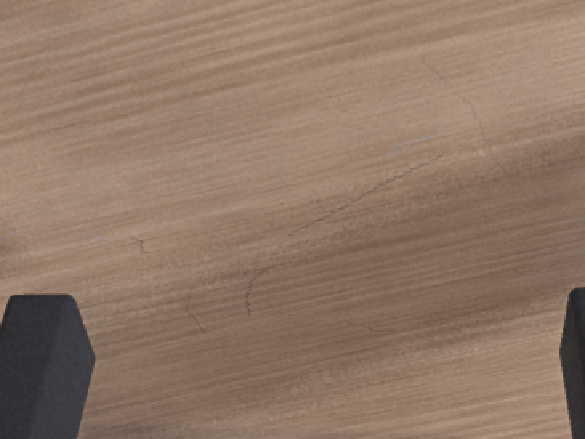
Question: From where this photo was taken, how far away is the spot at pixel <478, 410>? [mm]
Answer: Approximately 292 mm

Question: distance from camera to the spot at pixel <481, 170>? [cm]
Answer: Approximately 22.4 cm

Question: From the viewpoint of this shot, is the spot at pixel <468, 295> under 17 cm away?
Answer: No

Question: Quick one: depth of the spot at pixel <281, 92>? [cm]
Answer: Approximately 20.9 cm

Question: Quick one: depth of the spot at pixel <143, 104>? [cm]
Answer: Approximately 21.2 cm

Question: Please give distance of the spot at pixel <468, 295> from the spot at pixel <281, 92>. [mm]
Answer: Approximately 79 mm

